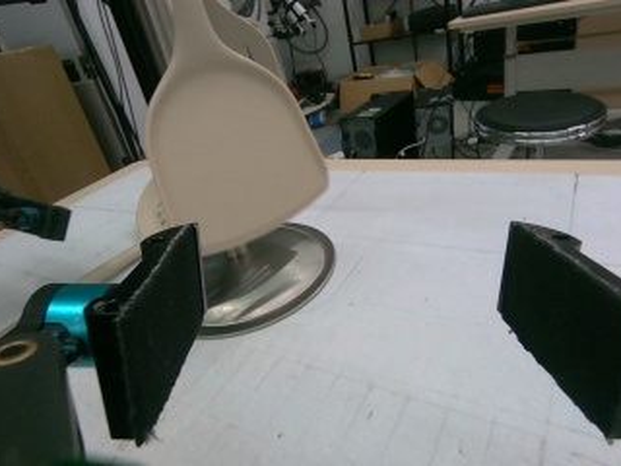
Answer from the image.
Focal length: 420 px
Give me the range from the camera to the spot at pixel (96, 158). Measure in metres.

Approximately 2.09 meters.

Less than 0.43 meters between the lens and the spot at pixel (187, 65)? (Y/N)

Y

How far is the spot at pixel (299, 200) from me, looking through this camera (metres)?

The camera is 0.27 meters from the spot at pixel (299, 200).

